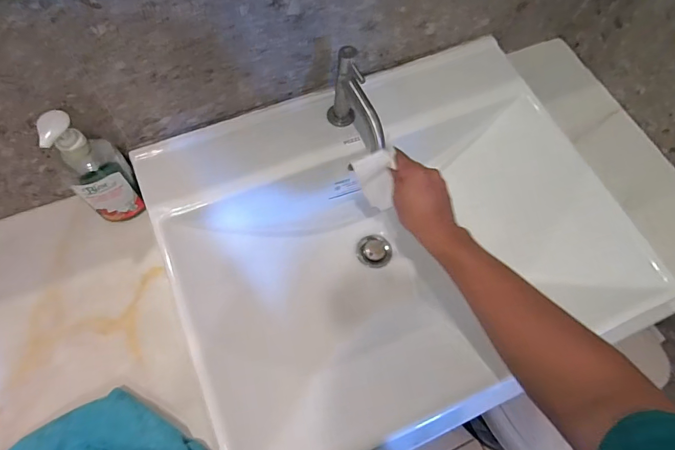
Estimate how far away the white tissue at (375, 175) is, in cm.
54.3
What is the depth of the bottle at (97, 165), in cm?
51.6
